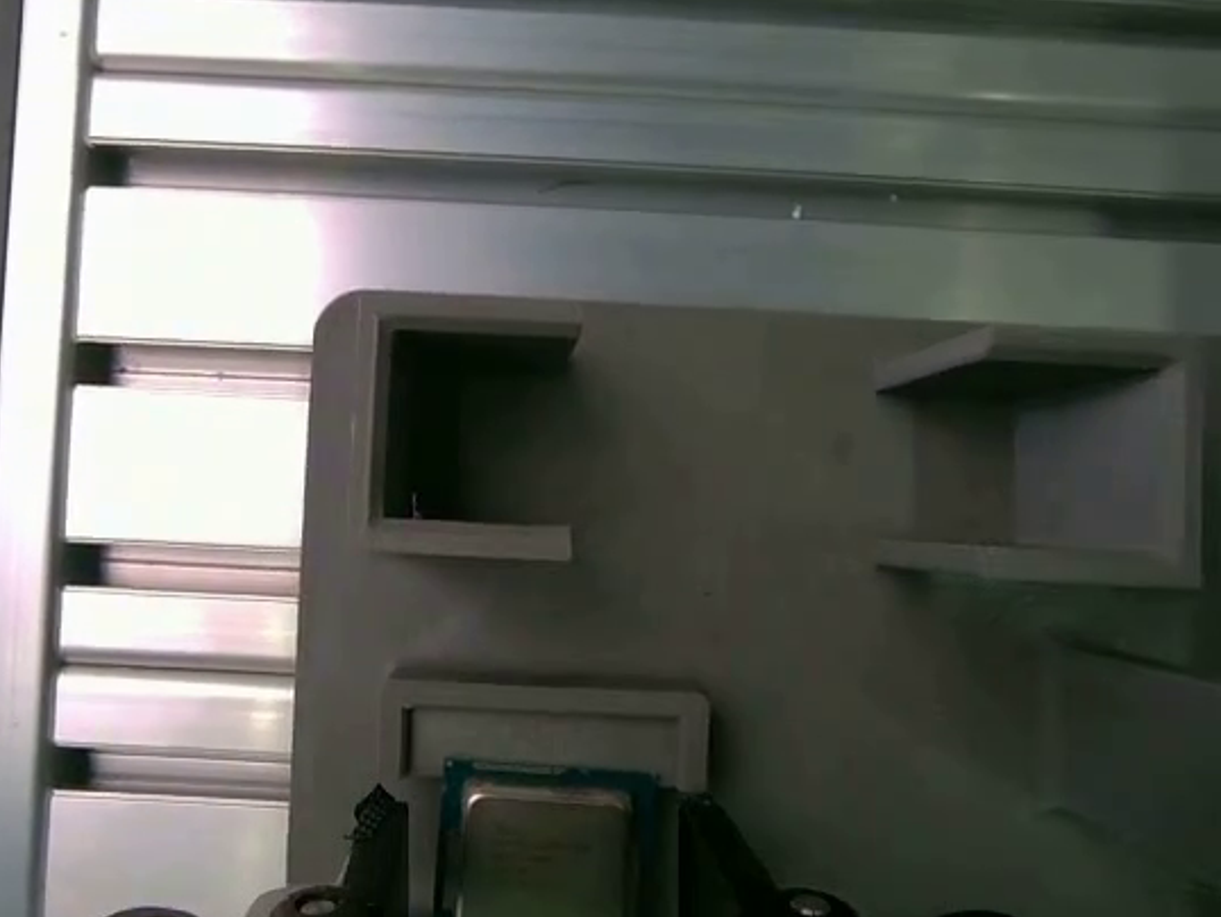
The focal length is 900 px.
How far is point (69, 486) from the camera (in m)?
0.177
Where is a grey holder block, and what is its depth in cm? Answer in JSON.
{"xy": [1056, 441], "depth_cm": 15.8}
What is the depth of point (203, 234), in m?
0.178
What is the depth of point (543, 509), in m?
0.170
